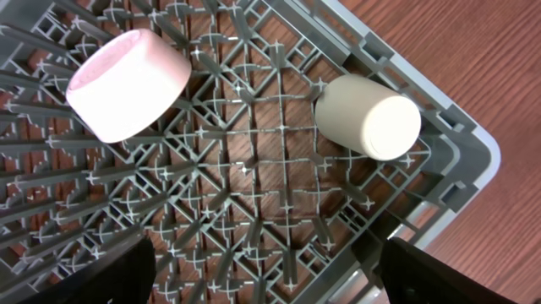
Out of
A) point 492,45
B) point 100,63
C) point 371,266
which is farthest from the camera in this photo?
point 492,45

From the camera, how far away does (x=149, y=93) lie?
0.758 ft

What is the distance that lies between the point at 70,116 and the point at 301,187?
295mm

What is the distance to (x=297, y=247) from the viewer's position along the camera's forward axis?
343 mm

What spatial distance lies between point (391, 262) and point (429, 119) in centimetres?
22.1

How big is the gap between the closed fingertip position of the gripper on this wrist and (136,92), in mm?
192

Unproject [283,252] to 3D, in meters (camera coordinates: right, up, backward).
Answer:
(0.019, -0.125, -0.335)

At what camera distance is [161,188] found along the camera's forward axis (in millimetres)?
346

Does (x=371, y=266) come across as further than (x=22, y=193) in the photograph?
No

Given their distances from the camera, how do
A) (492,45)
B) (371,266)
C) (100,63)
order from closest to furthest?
(100,63)
(371,266)
(492,45)

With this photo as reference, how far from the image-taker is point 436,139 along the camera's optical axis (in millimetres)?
283

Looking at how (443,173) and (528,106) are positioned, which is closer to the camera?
(443,173)

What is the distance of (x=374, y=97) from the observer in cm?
22.8

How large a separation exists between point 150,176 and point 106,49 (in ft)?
0.507

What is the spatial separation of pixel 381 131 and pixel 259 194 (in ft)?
0.549

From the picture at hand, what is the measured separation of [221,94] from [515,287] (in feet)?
1.465

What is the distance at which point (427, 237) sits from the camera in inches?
9.50

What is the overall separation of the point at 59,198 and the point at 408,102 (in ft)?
1.372

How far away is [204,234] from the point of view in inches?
13.67

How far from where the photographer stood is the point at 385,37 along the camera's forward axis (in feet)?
1.100

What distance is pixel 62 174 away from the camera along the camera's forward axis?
314 millimetres

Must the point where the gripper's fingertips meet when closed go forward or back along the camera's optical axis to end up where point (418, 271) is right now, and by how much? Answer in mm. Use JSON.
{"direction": "back", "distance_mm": 22}

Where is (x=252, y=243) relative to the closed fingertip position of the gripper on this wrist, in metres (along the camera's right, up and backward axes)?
(-0.016, -0.060, -0.184)

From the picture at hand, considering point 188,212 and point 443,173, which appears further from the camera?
point 188,212

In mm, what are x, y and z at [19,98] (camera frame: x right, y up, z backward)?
(-304, 64, -333)

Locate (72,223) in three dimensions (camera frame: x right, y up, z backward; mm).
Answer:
(-253, -94, -351)

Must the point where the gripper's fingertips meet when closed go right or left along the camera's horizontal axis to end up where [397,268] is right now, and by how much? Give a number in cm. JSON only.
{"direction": "right", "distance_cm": 4.0}
